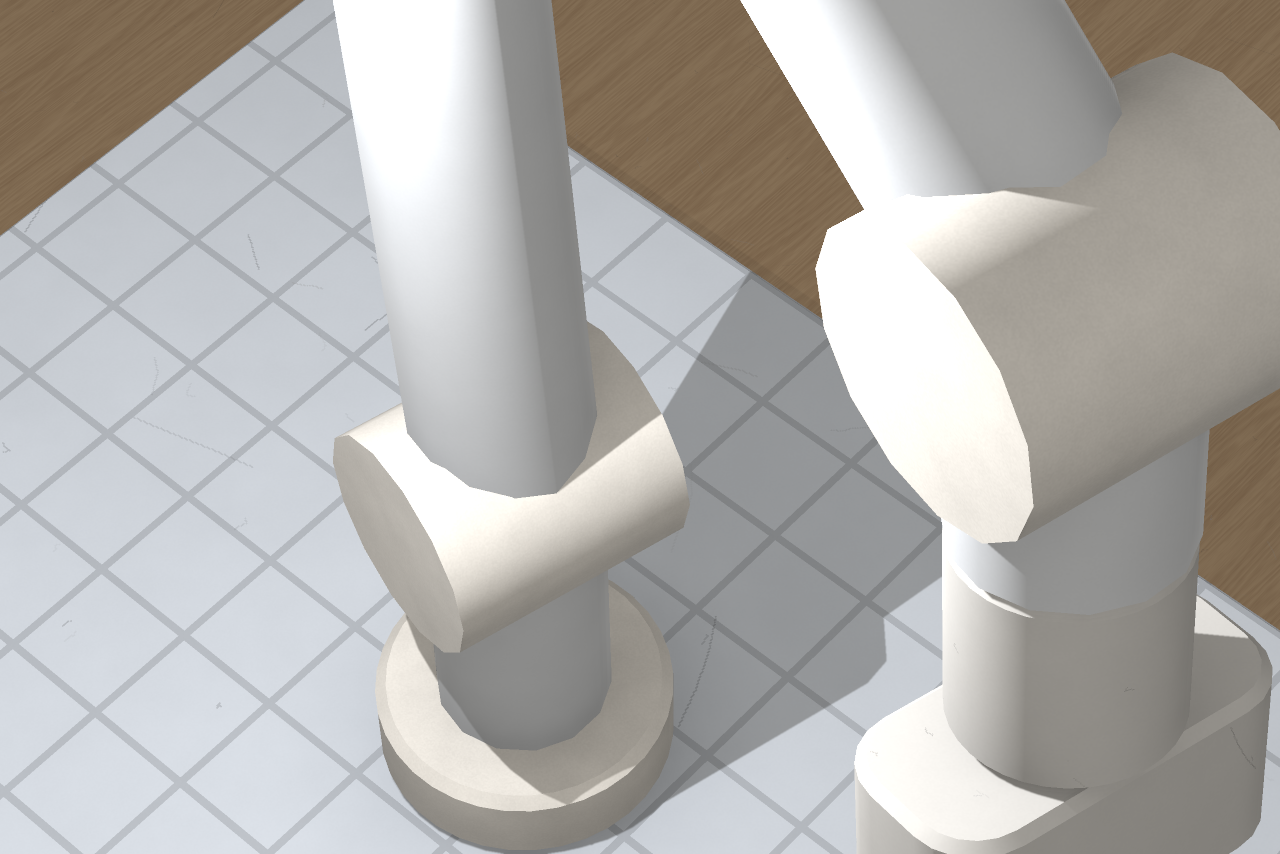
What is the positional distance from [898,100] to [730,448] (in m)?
0.60

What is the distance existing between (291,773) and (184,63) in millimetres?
1253

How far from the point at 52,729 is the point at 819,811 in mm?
281

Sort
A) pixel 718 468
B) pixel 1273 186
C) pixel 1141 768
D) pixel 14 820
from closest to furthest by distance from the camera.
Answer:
1. pixel 1273 186
2. pixel 1141 768
3. pixel 14 820
4. pixel 718 468

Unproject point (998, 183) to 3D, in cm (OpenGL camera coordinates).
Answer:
(7.8, 5.3, -78.7)

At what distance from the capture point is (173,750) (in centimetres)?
131.0

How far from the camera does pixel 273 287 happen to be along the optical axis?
143.8cm

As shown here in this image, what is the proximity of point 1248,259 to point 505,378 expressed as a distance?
363 mm

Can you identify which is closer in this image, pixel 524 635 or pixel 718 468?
pixel 524 635

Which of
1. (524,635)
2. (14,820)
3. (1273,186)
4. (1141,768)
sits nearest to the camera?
(1273,186)

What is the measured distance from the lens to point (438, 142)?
1030 mm

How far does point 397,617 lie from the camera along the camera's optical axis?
52.89 inches

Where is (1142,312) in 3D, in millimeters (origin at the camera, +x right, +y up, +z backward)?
(109, 25, -780)

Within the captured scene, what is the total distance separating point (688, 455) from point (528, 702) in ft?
0.58

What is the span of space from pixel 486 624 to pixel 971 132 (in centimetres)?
41.7

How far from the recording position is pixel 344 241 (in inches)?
57.16

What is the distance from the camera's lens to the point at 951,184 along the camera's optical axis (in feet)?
2.59

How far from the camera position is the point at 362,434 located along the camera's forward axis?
116.2cm

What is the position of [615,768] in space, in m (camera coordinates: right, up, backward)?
(-0.009, -0.120, -1.264)

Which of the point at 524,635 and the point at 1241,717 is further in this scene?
the point at 524,635

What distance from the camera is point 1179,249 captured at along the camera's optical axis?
0.78m

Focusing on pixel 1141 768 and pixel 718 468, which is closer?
pixel 1141 768

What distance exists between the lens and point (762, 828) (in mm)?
1288
